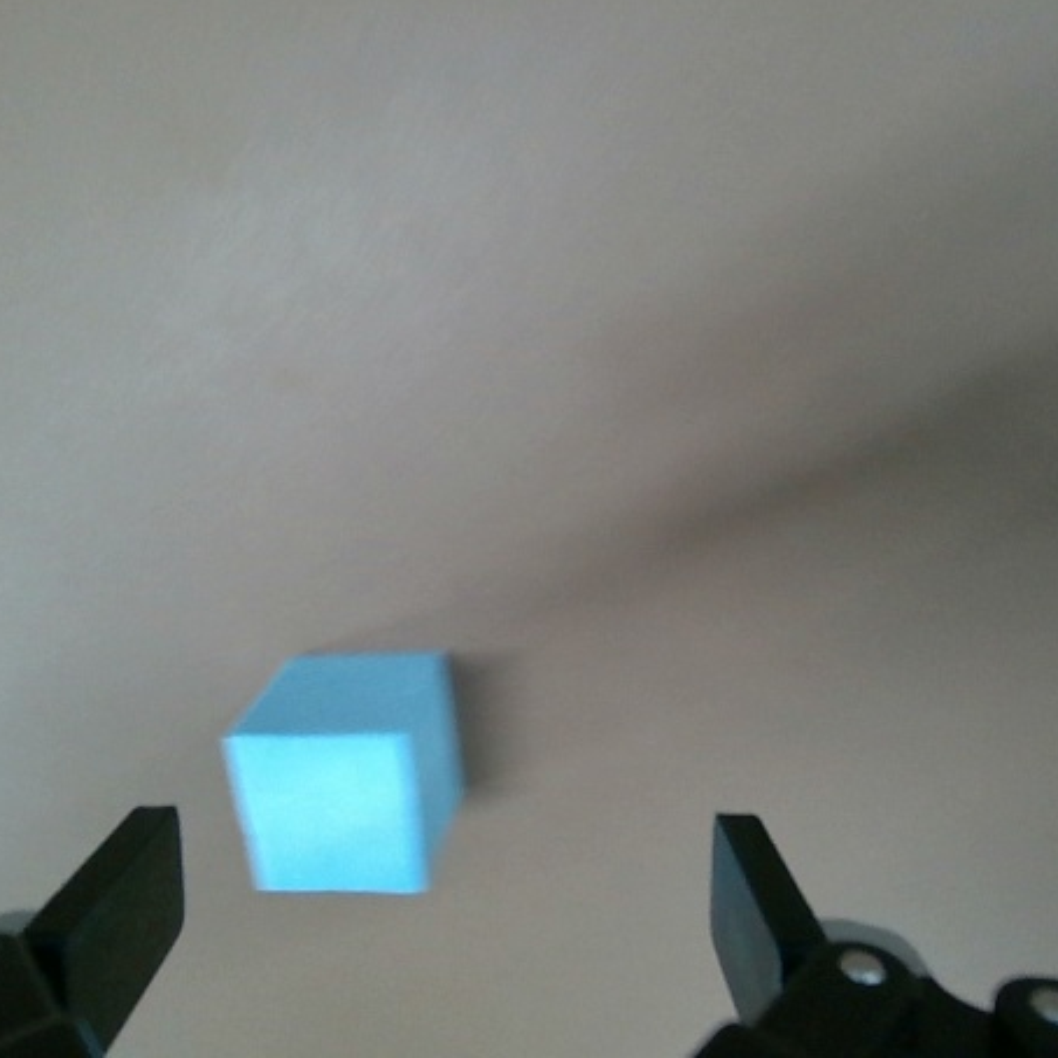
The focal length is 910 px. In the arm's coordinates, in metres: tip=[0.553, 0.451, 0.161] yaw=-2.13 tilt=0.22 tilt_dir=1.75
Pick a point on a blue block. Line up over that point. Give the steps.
Blue block: at (346, 760)
Where the gripper would land: (554, 550)
Gap right in the picture ≈ -0.058 m
Gap up in the picture ≈ -0.050 m
Picture right, in the arm's axes = (cos(yaw), sin(yaw)) = (cos(-2.13), sin(-2.13)) = (-0.531, -0.848)
Picture up, in the arm's axes = (-sin(yaw), cos(yaw)) = (0.848, -0.531)
Move = gap right · picture right + gap up · picture up = -0.058 · (-0.531, -0.848) + (-0.050) · (0.848, -0.531) = (-0.012, 0.076) m
Target = tip + move = (0.553, 0.451) + (-0.012, 0.076) = (0.541, 0.527) m
Length of the move = √((-0.012)² + 0.076²) = 0.077 m
Lined up before moving (within 0.02 m)? 0.077 ≥ 0.02, so no
